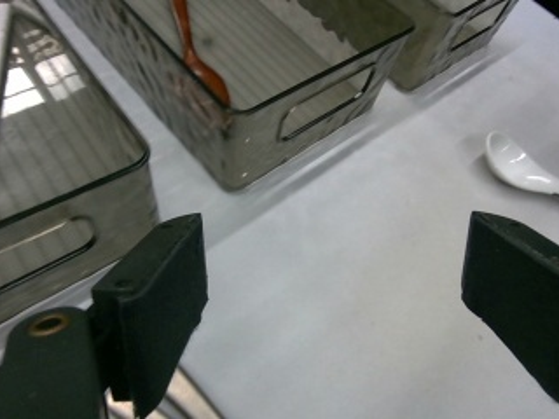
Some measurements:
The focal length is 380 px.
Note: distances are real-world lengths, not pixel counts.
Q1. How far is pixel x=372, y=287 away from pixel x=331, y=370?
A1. 5.7 cm

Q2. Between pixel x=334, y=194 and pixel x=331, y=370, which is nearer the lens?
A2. pixel x=331, y=370

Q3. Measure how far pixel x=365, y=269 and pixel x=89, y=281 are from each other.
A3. 16.0 cm

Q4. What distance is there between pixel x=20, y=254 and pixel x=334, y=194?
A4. 18.7 cm

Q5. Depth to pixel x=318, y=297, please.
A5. 22.6 cm

